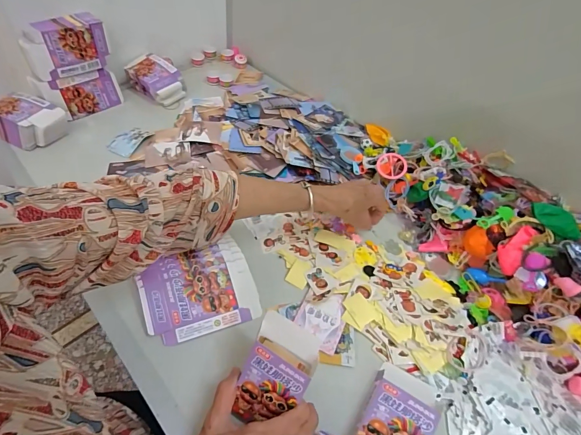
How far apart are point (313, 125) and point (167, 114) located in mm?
327

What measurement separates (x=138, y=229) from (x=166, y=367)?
0.667 feet

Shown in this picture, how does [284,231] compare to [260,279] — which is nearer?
[260,279]

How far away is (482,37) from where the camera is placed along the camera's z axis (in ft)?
1.855

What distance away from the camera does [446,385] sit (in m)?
0.424

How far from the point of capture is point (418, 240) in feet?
1.862

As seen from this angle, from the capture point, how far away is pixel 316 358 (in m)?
0.338

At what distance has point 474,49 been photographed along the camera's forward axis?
0.583 metres

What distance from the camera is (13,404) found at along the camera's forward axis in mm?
199

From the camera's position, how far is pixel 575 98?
1.999ft

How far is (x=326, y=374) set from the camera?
1.348 feet

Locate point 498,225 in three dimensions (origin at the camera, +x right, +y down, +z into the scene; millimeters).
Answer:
(290, 11, 502)

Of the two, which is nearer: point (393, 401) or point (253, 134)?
point (393, 401)

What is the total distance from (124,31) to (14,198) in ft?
2.333

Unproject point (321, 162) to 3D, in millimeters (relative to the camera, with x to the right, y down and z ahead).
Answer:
(53, -100, 612)

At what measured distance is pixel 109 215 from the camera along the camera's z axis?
0.869 feet

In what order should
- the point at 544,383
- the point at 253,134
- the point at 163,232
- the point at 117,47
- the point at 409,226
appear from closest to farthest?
the point at 163,232 < the point at 544,383 < the point at 409,226 < the point at 253,134 < the point at 117,47

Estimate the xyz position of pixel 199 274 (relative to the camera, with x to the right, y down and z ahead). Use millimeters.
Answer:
(-126, 78, 439)

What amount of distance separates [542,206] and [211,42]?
84.8 cm

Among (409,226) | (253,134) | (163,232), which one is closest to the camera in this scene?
(163,232)

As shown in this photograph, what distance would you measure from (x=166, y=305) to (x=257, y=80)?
2.060 feet

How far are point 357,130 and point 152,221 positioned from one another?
1.763ft

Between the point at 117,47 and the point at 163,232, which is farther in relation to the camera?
the point at 117,47
